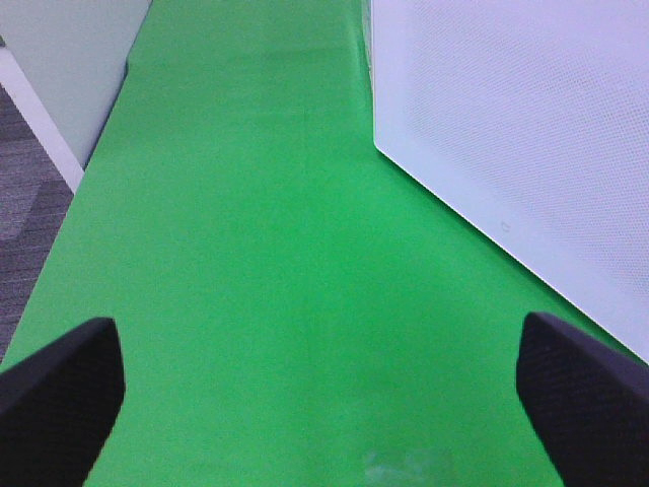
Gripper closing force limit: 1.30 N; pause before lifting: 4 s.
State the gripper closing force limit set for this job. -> 1.30 N
Say the depth of point (165,193). Use centimetres. No need to be exact. -> ~55 cm
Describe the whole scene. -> A bright green flat surface fills most of the view, with a large white panel at the upper right and a pale strip at the upper left. Two dark, rounded gripper fingers reach in from the lower left and lower right corners. A patch of grey, textured floor shows at the left edge, and there is a faint pale mark on the green near the bottom.
What's the depth to point (187,172)? Use centimetres. No need to be exact. -> ~56 cm
I want to know how far the spot near (255,255) is from the camera. Use centimetres. No need to be exact. -> ~48 cm
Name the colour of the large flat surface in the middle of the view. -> The large flat surface is bright green.
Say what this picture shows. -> It shows a mostly bare green surface beside a white panel, seen between two dark gripper fingers.
